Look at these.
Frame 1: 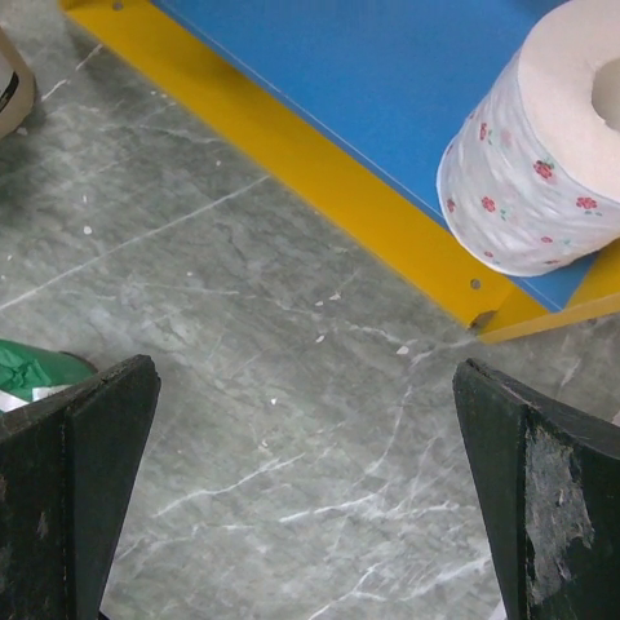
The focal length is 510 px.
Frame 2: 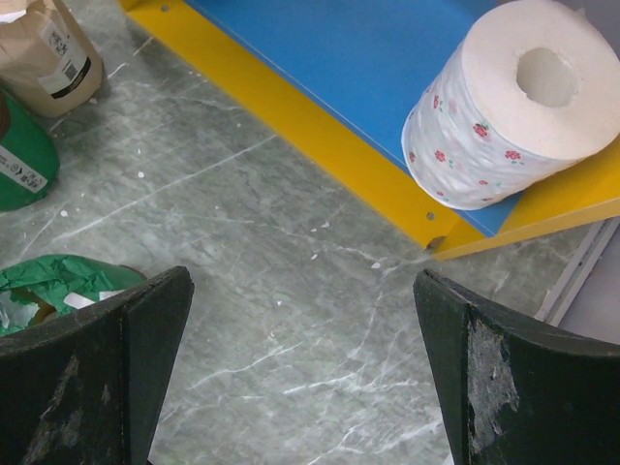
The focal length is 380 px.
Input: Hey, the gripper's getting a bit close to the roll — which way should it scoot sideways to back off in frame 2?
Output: left
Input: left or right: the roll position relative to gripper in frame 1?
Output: right
